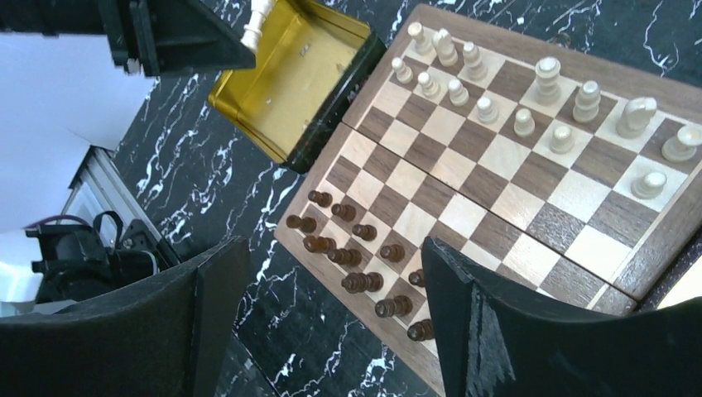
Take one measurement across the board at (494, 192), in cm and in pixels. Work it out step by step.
Actual size: about 28.5 cm
Endpoints: (354, 101), (645, 291)
Apparent size = sqrt((645 - 354)^2 + (291 - 101)^2) = 348 px
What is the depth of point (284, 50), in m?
0.469
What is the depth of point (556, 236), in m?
0.263
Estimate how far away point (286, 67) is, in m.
0.461
